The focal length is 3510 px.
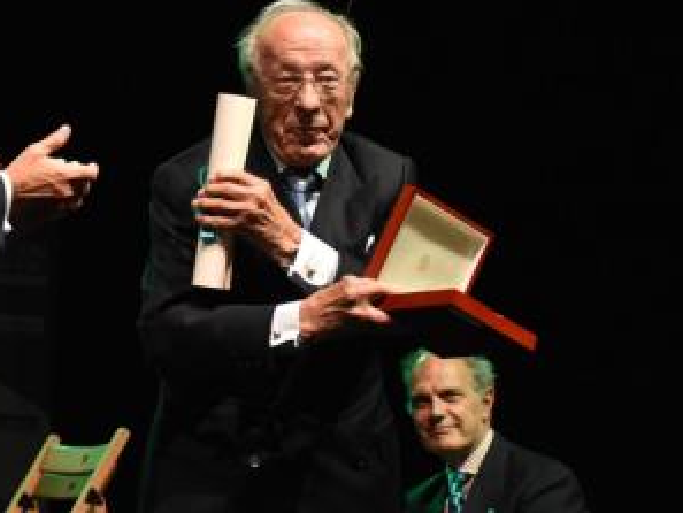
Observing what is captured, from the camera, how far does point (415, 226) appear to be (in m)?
4.74

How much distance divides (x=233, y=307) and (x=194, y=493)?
27 cm

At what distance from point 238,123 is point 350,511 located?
56 cm

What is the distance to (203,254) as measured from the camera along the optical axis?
485cm

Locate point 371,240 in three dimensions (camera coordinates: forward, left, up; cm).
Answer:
(506, -4, 2)

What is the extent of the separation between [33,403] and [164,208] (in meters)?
6.91

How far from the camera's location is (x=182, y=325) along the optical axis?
4.79 m

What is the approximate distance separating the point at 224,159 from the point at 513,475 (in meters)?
3.19

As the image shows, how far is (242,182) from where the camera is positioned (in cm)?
471

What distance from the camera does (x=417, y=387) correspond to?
8440 millimetres

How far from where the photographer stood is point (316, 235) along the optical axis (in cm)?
496

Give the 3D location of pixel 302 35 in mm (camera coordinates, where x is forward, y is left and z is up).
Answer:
(5070, 56, 319)

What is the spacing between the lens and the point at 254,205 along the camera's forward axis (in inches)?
184

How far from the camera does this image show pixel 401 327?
4.68 m

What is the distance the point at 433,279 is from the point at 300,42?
1.48 feet

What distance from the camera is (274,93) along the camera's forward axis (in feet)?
16.7

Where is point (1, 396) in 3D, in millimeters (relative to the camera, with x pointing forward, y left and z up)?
(11872, 1155, -477)
